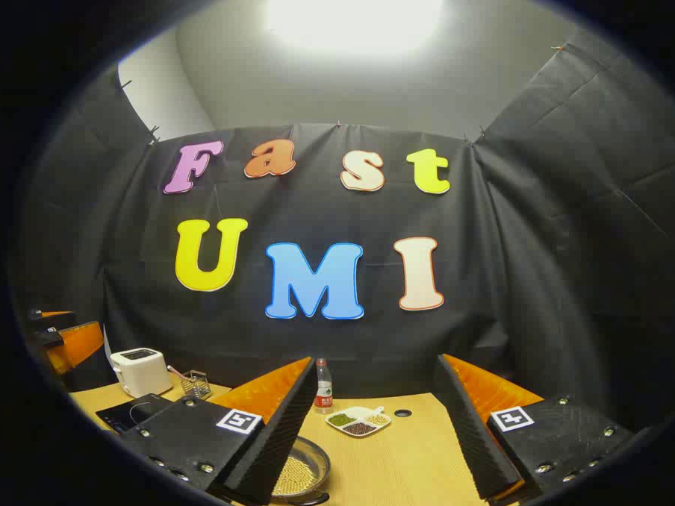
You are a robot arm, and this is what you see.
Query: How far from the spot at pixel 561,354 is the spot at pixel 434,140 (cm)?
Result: about 114.0 cm
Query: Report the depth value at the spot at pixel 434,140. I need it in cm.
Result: about 98.7 cm
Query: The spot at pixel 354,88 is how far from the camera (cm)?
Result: about 182.0 cm
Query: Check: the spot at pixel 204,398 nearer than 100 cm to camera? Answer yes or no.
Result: yes
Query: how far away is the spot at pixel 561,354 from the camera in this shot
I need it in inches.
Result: about 14.4 in
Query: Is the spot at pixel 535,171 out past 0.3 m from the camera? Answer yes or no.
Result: yes
